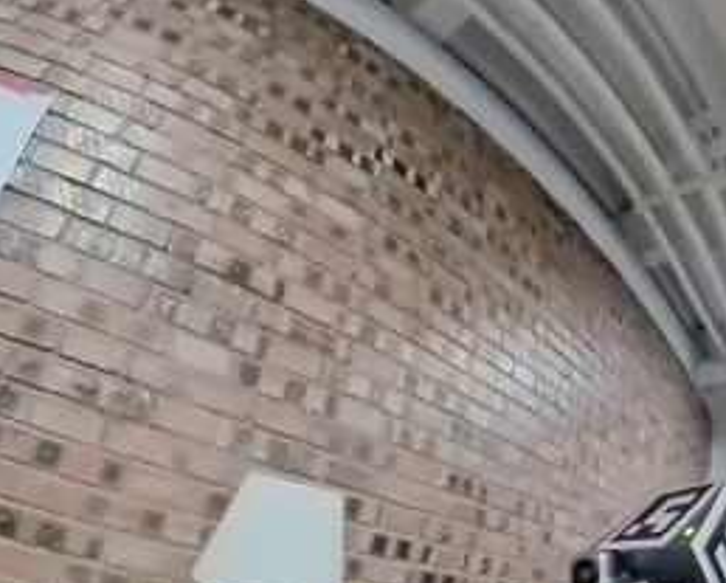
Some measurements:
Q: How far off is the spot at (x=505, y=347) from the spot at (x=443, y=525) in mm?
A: 518 mm
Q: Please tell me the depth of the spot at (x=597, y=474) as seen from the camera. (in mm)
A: 1502 mm
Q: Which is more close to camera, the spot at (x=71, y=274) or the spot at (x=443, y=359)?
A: The spot at (x=71, y=274)
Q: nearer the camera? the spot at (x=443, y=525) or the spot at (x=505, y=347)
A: The spot at (x=443, y=525)
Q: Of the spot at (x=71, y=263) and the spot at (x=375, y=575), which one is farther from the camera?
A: The spot at (x=375, y=575)
